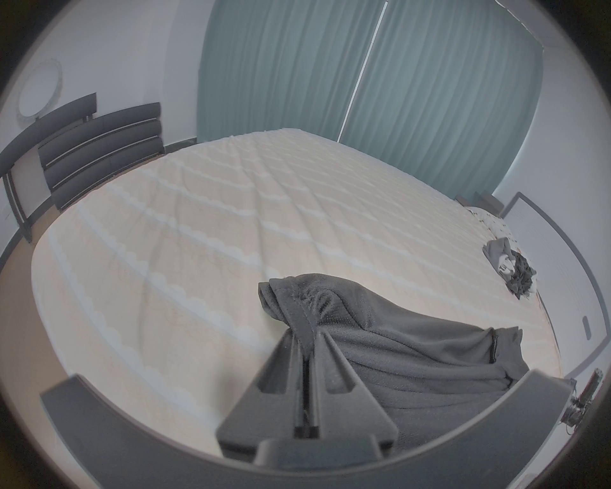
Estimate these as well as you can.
- At what distance from the camera does pixel 208,334 appear (millimeters)?
- 122 millimetres
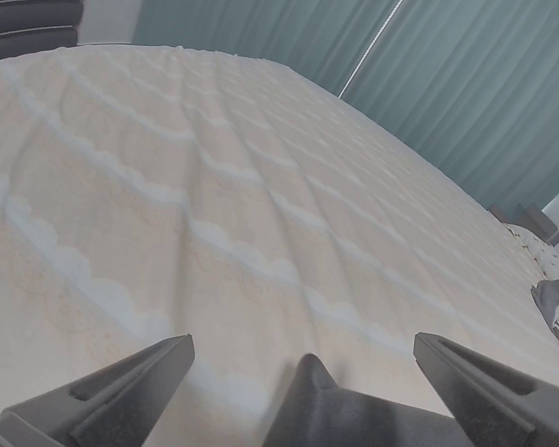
- At what distance from the camera does pixel 382,275 appear (millimeters)?
- 211 millimetres
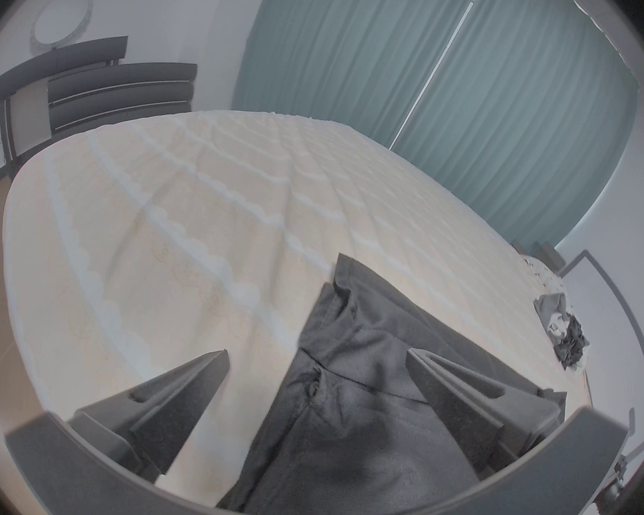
- At what distance from the camera does pixel 469,165 appear (millimeters)?
- 1157 millimetres
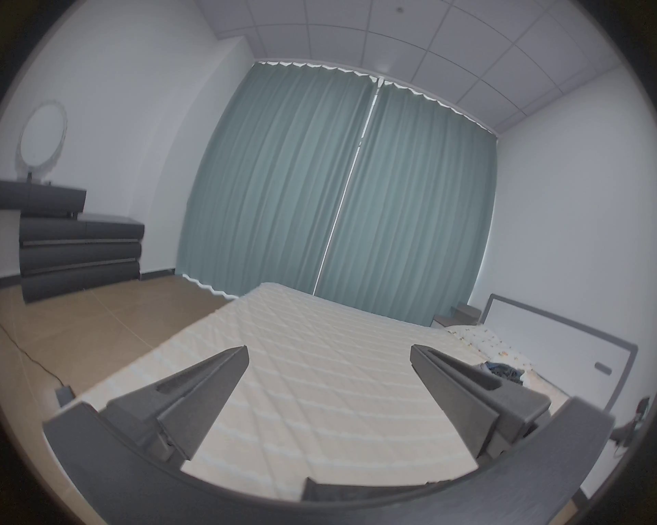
- At what distance from the camera does pixel 257,306 appear (millimeters)?
- 858 millimetres
